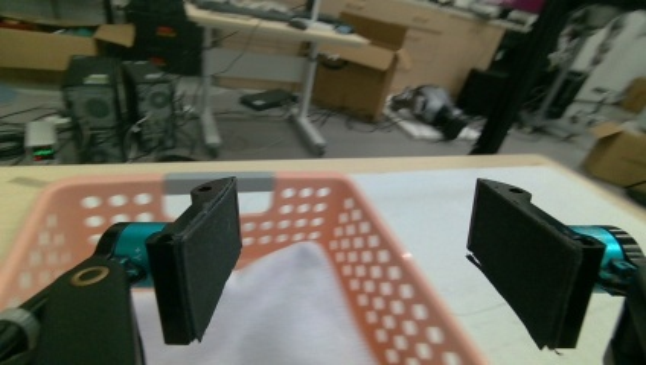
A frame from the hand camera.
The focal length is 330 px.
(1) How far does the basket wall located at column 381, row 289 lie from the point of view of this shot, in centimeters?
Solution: around 23.2 cm
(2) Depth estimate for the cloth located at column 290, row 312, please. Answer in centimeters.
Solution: around 25.2 cm
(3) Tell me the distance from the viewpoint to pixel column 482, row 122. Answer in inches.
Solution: around 116.5 in
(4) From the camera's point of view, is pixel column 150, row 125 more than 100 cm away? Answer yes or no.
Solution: yes
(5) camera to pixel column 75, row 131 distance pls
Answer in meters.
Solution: around 1.258 m
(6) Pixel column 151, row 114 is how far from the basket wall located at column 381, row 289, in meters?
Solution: around 1.505 m
